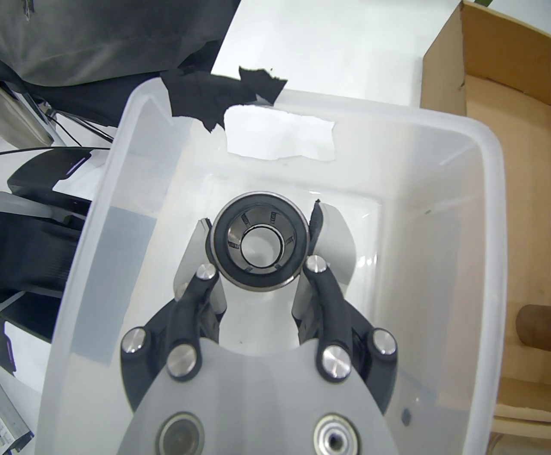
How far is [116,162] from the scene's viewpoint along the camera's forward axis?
10.6 cm

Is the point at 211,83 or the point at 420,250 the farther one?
the point at 420,250

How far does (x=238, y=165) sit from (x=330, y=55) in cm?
17.8

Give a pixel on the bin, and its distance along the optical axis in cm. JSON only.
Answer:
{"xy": [487, 180], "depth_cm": 9.4}

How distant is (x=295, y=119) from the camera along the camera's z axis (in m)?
0.12

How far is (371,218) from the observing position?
188mm

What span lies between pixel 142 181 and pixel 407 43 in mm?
328

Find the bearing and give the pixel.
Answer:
(259, 248)

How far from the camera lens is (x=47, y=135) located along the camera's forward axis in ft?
1.66

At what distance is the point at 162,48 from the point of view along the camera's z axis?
0.33 metres

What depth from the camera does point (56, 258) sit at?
44.9 centimetres

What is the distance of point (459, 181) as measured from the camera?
0.11 meters

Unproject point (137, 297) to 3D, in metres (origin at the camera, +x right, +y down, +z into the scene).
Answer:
(-0.119, 0.070, 0.181)

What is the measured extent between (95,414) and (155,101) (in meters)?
0.25

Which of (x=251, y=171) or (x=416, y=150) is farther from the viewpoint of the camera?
(x=251, y=171)

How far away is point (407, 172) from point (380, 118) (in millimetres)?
60

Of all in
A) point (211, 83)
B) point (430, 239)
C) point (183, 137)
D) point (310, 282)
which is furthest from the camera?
point (183, 137)

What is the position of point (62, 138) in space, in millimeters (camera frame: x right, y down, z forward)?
(-575, -222, 531)

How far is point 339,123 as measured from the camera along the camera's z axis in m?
0.11
